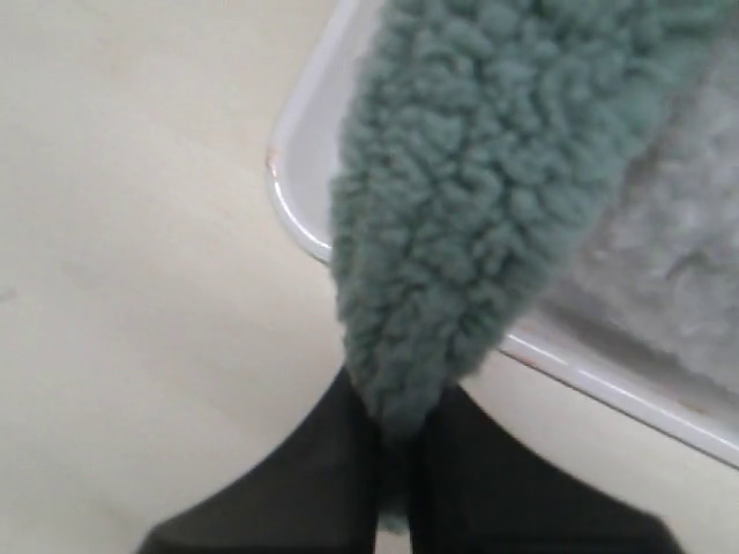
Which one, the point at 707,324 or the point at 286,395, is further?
the point at 286,395

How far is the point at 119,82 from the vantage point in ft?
0.64

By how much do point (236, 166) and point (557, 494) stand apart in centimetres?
15.0

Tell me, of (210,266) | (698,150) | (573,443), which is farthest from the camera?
(210,266)

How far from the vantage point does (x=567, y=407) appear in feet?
0.53

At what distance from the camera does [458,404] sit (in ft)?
0.29

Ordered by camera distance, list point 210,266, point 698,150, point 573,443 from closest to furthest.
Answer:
point 698,150 → point 573,443 → point 210,266

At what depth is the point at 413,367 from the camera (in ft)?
0.29

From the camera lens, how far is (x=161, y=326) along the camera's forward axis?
181mm

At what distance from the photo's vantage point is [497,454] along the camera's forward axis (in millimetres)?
73

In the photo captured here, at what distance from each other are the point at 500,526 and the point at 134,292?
6.18 inches

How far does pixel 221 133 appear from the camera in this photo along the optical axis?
0.19 metres

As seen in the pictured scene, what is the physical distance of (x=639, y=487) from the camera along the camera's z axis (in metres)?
0.16

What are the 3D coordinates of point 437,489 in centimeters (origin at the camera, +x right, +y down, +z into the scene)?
(0.8, 2.7, 6.5)

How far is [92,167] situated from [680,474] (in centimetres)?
20.1

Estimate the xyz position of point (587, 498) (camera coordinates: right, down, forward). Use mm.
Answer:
(23, 26, 61)

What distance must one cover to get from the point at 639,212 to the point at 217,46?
0.15 metres

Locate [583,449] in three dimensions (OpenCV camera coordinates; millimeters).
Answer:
(60, 55, 160)

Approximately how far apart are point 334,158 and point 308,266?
35 millimetres

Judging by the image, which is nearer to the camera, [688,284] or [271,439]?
[688,284]

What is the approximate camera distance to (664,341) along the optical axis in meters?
0.11

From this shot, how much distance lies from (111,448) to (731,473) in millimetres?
178

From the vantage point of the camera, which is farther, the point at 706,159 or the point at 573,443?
the point at 573,443
